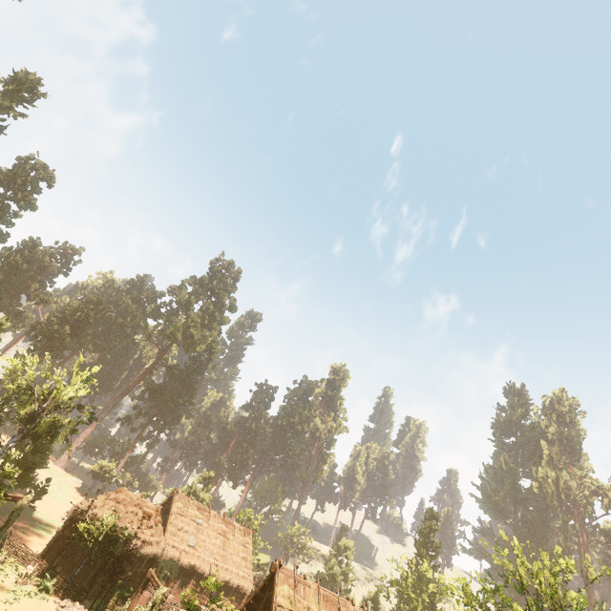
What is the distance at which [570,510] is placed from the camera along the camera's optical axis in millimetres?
65812

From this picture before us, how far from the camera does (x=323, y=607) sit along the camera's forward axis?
2044 centimetres

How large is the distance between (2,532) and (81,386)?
1332cm

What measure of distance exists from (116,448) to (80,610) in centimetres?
6796

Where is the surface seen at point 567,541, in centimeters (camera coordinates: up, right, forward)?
(-4800, 5324, 6206)

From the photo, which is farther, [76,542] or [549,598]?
[76,542]

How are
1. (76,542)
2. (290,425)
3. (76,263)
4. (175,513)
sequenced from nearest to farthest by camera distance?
(76,542) < (175,513) < (76,263) < (290,425)

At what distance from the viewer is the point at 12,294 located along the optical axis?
59.7m

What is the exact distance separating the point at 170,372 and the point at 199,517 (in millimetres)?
38401

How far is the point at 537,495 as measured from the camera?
74.3 m

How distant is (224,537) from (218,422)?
42.2 m

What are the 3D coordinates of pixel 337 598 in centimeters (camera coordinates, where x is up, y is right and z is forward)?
(-2058, 225, 2148)

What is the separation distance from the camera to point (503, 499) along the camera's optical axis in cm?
7581

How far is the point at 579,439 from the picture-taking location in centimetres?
7375

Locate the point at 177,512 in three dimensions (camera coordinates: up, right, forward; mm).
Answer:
(-22580, -14028, 33375)

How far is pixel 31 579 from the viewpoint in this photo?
21625 millimetres

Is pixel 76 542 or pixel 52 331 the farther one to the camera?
pixel 52 331

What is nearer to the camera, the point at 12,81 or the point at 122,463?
the point at 12,81

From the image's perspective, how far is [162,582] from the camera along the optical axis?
1156 inches

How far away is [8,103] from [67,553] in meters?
48.0

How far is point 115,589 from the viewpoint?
72.4ft

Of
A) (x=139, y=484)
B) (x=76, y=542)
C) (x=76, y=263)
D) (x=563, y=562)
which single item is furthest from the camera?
(x=139, y=484)

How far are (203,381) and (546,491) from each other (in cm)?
8149
